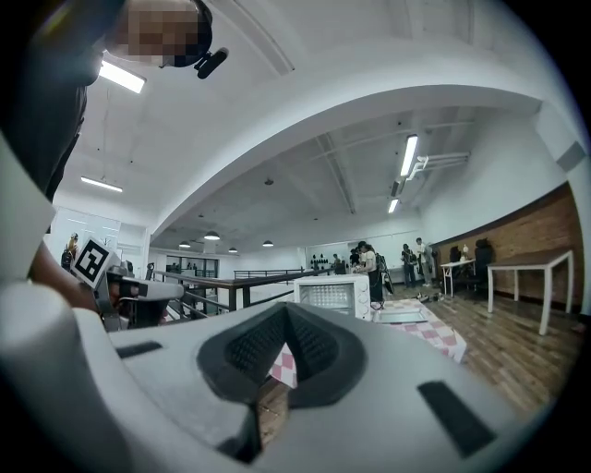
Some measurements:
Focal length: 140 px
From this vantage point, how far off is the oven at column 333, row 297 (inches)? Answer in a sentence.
Measured from the camera, the oven at column 333, row 297 is 37.3 inches away.
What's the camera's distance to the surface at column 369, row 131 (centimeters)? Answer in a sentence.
The camera is separated from the surface at column 369, row 131 by 213.2 centimeters.
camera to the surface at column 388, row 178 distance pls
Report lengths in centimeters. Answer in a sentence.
The distance between the lens and the surface at column 388, row 178 is 356.4 centimeters.
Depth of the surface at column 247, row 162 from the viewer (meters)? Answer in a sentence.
The estimated depth of the surface at column 247, row 162 from the camera is 1.324 meters.
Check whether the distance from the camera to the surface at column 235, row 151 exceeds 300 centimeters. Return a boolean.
False
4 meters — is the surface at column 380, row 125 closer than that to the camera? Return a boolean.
True
